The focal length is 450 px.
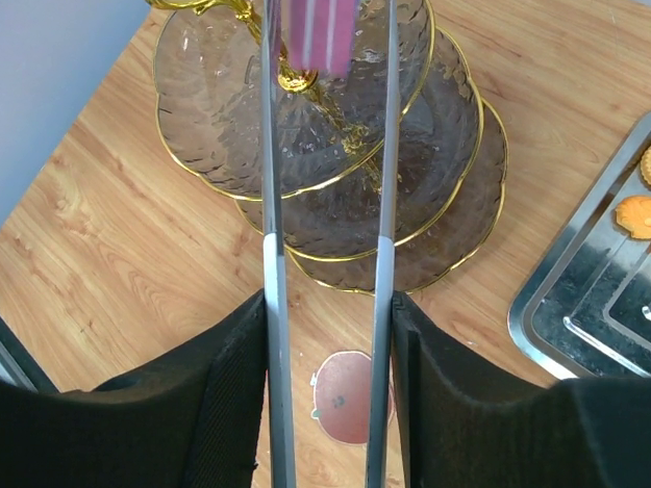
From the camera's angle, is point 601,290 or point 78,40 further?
point 78,40

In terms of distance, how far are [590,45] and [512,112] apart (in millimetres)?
94

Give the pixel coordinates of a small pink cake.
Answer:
(315, 30)

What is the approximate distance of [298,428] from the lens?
448 mm

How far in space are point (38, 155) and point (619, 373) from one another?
736 millimetres

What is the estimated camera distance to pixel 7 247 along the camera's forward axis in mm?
631

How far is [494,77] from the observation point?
1.428ft

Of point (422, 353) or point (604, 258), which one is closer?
point (422, 353)

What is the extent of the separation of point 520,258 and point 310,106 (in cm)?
26.0

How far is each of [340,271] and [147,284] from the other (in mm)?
252

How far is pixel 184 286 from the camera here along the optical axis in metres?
0.521

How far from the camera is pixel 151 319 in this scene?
52.9cm

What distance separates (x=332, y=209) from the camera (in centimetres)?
33.7

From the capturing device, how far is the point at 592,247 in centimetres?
38.0

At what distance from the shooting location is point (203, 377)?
0.081m

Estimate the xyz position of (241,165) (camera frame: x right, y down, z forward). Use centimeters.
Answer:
(-4.3, -4.0, 23.4)

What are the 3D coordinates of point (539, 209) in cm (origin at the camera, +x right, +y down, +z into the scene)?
(19.8, -3.2, 40.2)

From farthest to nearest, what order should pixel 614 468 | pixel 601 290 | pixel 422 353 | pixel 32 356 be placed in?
pixel 32 356 → pixel 601 290 → pixel 422 353 → pixel 614 468
